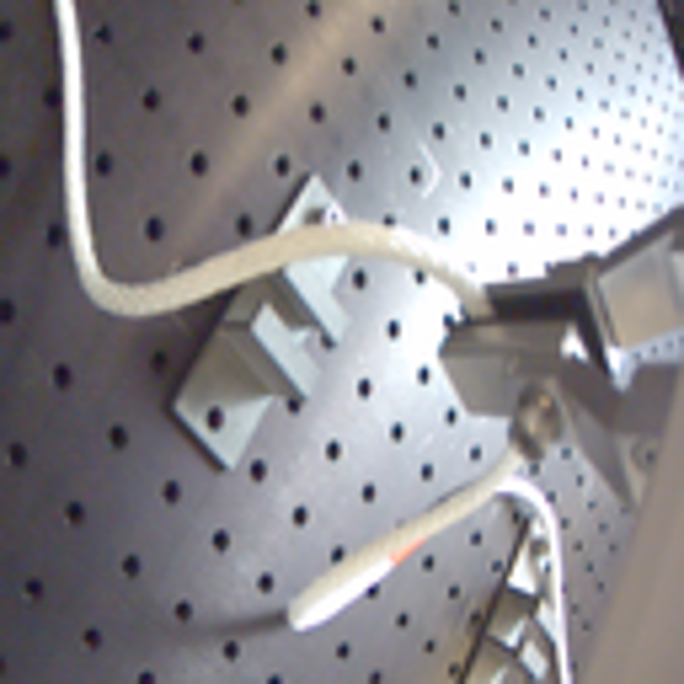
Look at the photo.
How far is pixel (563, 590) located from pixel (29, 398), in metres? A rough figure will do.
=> 0.32 metres
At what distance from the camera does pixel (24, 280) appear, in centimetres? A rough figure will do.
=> 16 centimetres
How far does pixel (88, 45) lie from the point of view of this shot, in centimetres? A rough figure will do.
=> 16 centimetres
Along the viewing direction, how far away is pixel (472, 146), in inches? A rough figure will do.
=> 11 inches
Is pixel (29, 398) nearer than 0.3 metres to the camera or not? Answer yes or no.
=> yes
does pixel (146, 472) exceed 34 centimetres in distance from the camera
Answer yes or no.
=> no
